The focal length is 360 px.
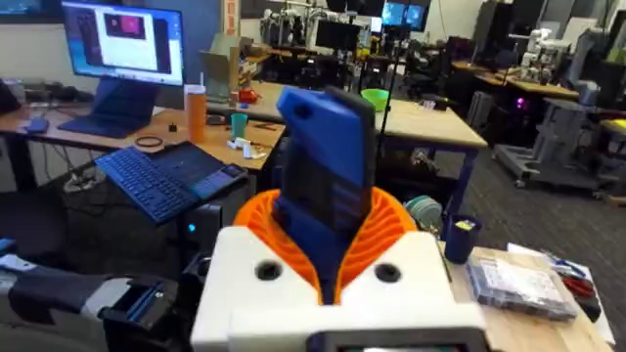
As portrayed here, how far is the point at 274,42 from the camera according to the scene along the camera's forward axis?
554.7 cm

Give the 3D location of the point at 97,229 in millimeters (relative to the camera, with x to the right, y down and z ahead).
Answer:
(-1418, 378, 2305)

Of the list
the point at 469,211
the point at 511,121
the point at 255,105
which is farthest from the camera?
the point at 511,121

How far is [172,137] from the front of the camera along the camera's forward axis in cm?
168.4

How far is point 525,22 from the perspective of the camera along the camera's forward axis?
19.812ft

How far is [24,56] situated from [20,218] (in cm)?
127.2

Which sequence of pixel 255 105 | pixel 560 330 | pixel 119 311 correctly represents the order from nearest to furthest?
1. pixel 119 311
2. pixel 560 330
3. pixel 255 105

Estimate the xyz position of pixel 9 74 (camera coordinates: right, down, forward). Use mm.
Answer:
(-1842, -575, 2137)

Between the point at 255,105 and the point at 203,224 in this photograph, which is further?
the point at 255,105

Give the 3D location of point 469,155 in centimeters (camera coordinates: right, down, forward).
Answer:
(94.5, -9.3, 223.0)

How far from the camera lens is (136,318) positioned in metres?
0.380

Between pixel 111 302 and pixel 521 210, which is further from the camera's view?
pixel 521 210

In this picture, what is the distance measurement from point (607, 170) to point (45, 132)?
4.787 metres

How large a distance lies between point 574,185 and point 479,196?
3.276ft

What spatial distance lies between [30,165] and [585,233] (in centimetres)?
396.9

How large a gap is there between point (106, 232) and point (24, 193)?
0.639 meters

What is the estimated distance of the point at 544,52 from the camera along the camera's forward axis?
4.768m

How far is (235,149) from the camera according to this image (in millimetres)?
1645

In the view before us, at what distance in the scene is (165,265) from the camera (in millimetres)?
2061

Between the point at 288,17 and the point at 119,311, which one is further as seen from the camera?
the point at 288,17

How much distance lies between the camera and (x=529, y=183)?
3638mm

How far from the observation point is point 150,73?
1858 millimetres

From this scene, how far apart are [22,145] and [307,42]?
427.1 cm
